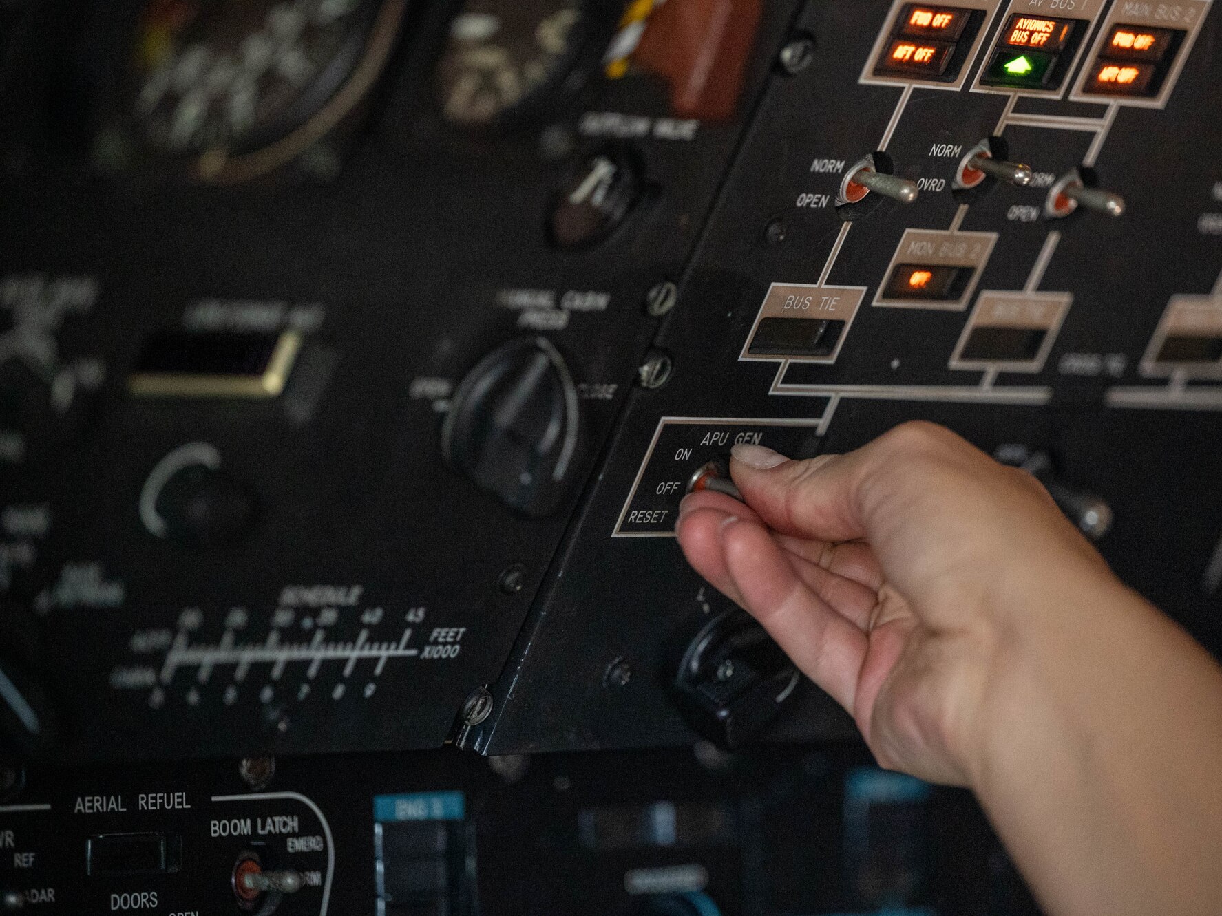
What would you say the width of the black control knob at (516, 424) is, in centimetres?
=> 3.9 centimetres.
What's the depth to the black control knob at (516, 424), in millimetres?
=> 484 millimetres.
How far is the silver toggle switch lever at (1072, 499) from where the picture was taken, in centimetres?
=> 58.8 centimetres.
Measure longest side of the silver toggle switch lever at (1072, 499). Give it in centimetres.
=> 3.0 centimetres.
